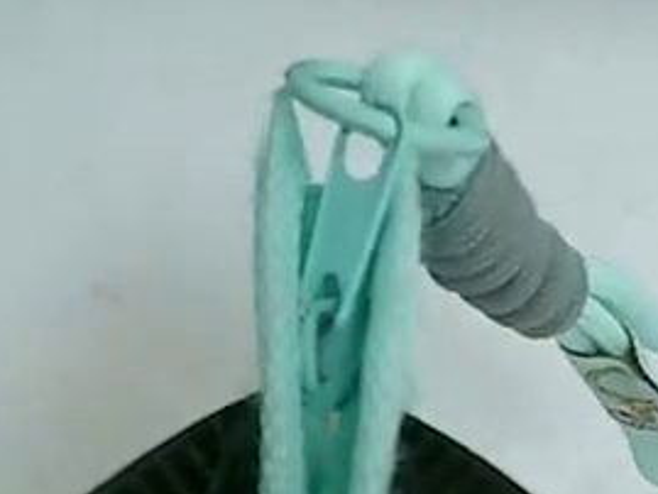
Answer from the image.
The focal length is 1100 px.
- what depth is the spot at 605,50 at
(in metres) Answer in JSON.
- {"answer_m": 0.42}
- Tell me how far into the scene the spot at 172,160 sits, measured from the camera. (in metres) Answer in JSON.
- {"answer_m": 0.43}
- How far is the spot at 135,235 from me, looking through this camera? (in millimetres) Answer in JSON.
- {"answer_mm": 416}
